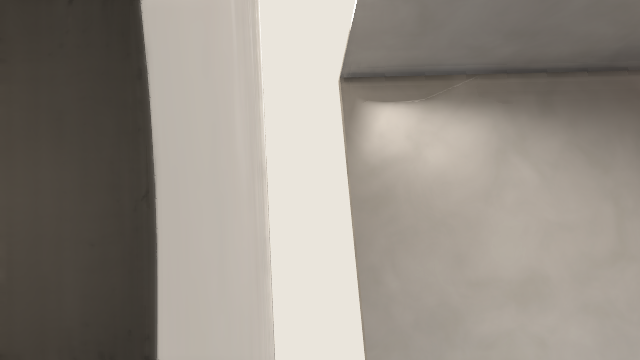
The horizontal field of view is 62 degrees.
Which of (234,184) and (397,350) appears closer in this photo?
(234,184)

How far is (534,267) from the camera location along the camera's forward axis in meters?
3.00

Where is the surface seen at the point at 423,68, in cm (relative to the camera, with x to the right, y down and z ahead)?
(64.3, -69.3, 328.8)

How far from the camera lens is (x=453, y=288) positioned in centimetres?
292.7

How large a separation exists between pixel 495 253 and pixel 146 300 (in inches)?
115.73

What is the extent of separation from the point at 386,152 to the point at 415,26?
74.3 cm

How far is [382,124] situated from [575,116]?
4.094 ft

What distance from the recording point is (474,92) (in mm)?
3358

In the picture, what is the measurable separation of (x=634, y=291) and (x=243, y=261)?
3489mm

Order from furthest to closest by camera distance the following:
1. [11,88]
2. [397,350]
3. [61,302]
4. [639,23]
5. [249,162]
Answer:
1. [639,23]
2. [397,350]
3. [61,302]
4. [11,88]
5. [249,162]

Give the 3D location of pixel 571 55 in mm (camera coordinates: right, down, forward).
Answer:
(1556, -770, 3271)

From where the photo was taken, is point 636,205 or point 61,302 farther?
point 636,205

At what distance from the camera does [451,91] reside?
10.982ft

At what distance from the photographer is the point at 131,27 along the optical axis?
0.30m

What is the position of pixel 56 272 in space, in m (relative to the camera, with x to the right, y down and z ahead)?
(-0.091, 0.032, 0.183)

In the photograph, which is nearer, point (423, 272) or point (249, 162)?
point (249, 162)

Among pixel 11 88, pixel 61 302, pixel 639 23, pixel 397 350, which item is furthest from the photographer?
pixel 639 23

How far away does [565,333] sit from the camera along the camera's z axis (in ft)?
9.49

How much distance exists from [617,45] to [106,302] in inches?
142.68

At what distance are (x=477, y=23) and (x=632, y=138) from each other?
1.34 m

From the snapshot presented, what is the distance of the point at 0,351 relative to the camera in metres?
0.14

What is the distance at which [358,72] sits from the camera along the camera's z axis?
3.28 meters

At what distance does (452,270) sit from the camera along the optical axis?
9.714 ft
